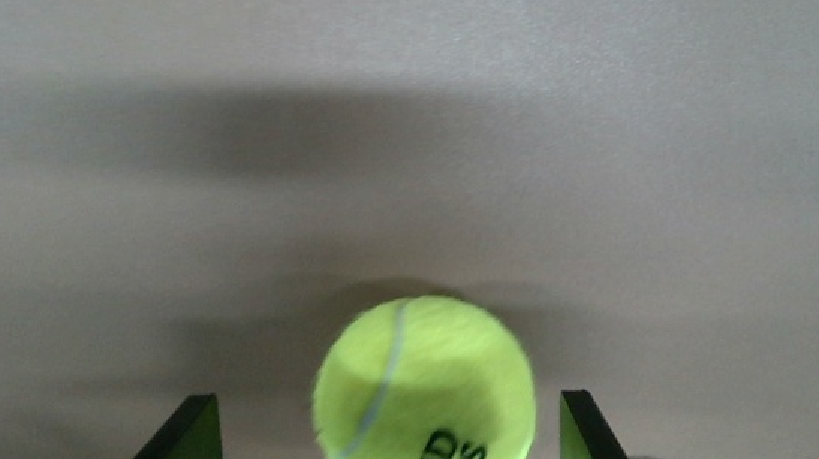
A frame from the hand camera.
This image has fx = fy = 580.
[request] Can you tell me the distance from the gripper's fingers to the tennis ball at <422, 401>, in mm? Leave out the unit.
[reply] 13
